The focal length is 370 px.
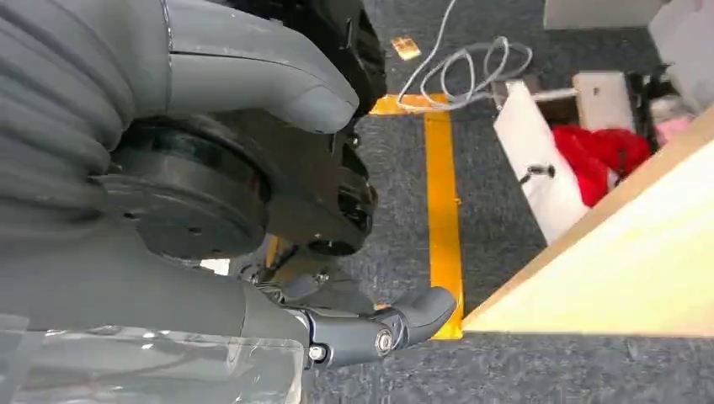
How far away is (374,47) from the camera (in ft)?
1.345

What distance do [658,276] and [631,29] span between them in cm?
100.5

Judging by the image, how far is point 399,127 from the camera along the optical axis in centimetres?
85.6

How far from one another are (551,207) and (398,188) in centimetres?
29.8

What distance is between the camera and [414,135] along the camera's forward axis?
846 mm

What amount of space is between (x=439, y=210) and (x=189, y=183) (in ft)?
2.082

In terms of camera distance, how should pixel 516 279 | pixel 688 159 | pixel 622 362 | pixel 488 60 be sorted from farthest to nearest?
1. pixel 488 60
2. pixel 622 362
3. pixel 516 279
4. pixel 688 159

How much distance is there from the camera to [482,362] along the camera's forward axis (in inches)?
24.75

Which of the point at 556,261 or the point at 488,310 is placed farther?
the point at 488,310

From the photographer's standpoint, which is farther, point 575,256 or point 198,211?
point 575,256

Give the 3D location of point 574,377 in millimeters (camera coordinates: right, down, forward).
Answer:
(371, 296, 616)

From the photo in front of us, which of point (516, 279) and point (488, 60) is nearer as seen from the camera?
point (516, 279)

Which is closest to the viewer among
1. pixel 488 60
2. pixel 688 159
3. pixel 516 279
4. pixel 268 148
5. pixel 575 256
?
pixel 688 159

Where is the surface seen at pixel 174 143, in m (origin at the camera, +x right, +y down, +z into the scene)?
(-0.093, -0.031, 0.185)

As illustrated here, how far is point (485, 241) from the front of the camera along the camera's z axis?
733 millimetres

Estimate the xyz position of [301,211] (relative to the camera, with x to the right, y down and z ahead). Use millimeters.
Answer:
(-43, 5, 281)

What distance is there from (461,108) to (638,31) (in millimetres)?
601

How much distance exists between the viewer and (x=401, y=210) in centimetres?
75.9

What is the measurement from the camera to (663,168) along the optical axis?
7.01 inches

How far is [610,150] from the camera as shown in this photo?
64.8cm

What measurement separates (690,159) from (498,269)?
1.890 feet

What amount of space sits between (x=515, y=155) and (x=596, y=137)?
0.505ft

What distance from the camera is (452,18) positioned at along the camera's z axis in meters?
1.013
